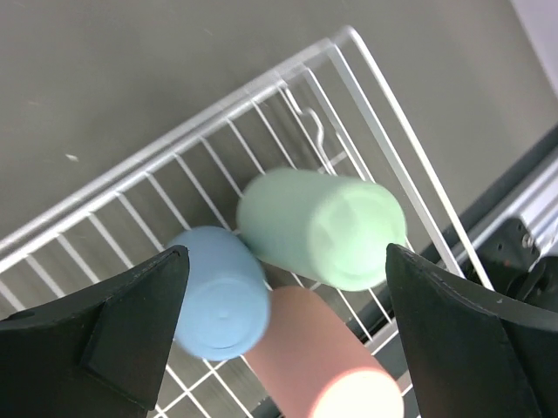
Query: In the image, is the sage green cup located at (323, 226) up or down from the blue cup located at (223, 320)?
Result: up
Query: gripper right or left of the sage green cup located at (323, 226)?
Result: left
Query: I need the sage green cup located at (323, 226) at the blue cup located at (223, 320). Do I move it left or right in the picture?
Result: left
Query: Is 0.06 m of forward travel enough to carry the fingertips beyond the point where they line up with the sage green cup located at (323, 226)? Yes or no?
Result: yes
